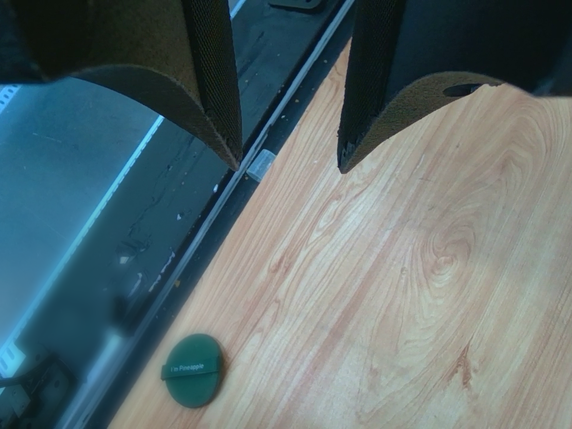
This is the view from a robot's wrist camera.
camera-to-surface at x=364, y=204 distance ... 292 millimetres
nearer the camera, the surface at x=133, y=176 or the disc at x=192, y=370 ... the disc at x=192, y=370
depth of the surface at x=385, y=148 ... 303 millimetres
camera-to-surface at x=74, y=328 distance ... 361 millimetres
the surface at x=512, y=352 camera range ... 220 millimetres
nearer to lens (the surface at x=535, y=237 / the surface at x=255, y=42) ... the surface at x=535, y=237
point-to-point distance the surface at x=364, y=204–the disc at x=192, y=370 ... 178 millimetres
